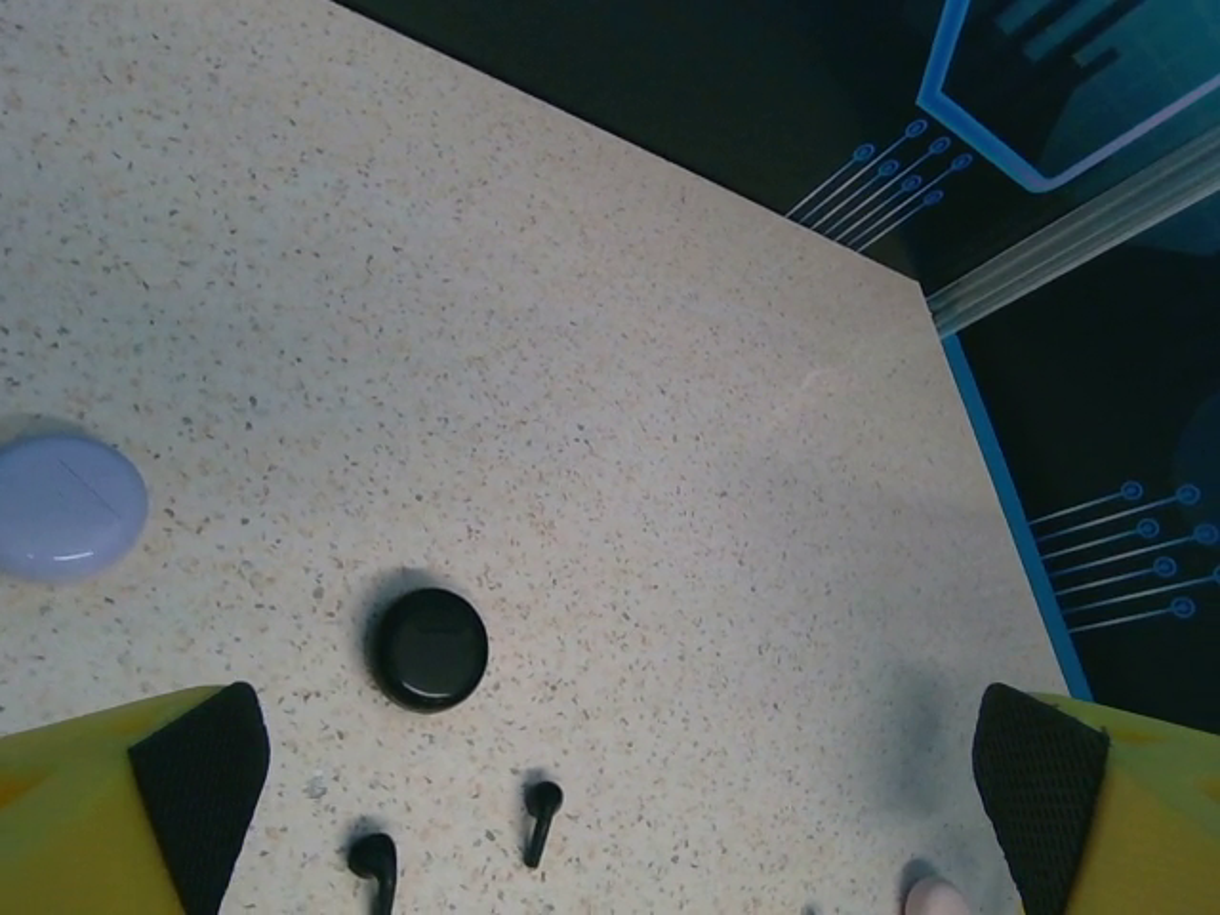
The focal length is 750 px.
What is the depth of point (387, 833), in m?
0.272
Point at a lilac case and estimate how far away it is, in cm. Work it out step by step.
Pixel: (67, 506)
Edge pixels: (74, 431), (74, 578)
Apparent size = 578 - 431 = 147 px
True size ≈ 4.9 cm
Depth = focal length · true size / apparent size = 750 · 4.9 / 147 = 25.0 cm
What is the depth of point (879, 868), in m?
0.419
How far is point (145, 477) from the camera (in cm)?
27.0
